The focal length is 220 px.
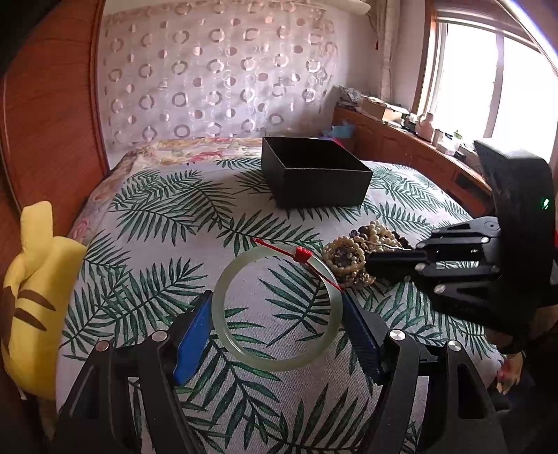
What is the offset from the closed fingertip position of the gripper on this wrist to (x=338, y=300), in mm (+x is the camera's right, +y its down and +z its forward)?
(32, -1, -21)

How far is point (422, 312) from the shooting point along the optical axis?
16.9 centimetres

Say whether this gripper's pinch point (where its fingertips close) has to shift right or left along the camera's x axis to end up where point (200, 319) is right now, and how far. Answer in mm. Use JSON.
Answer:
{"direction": "left", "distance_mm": 36}

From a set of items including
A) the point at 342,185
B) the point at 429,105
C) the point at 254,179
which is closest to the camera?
the point at 342,185

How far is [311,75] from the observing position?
5.506 feet

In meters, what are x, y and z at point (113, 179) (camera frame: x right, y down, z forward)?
(-0.782, -0.276, 0.769)

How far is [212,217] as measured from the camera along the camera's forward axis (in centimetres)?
24.6

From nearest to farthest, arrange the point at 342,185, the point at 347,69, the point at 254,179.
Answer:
the point at 342,185 < the point at 254,179 < the point at 347,69

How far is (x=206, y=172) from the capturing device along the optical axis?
331mm

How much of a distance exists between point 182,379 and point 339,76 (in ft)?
8.305

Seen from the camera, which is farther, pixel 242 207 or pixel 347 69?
pixel 347 69

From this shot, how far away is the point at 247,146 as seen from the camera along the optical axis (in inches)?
48.48

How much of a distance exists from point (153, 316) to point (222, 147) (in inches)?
49.30

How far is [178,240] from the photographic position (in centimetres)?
21.2

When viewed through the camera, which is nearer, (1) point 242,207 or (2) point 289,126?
(1) point 242,207

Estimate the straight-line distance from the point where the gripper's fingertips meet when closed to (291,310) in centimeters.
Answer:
4.5

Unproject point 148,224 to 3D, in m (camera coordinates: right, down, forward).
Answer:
(-0.158, -0.016, 0.226)

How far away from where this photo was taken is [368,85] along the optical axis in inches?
70.41

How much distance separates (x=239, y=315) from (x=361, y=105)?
2164 mm

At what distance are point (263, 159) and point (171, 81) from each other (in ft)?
6.221

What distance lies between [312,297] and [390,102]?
7.736 ft

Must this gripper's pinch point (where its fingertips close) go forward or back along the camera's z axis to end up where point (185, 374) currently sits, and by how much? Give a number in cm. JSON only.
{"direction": "back", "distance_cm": 6.6}

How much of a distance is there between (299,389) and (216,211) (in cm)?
21.2

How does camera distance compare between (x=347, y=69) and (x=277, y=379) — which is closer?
(x=277, y=379)

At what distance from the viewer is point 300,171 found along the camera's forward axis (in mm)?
234

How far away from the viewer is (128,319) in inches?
5.40

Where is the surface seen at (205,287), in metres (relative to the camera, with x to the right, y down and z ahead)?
(-0.063, 0.043, 0.174)
